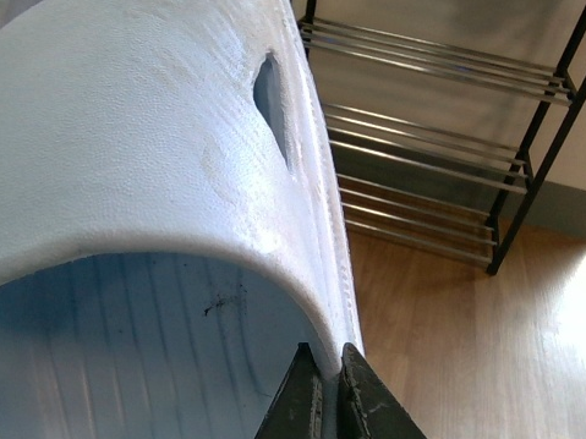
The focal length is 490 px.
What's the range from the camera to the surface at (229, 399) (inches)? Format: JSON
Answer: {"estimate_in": 5.3}
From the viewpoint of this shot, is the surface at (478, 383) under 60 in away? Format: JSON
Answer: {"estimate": true}
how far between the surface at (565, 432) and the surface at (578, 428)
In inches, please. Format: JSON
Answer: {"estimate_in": 1.0}
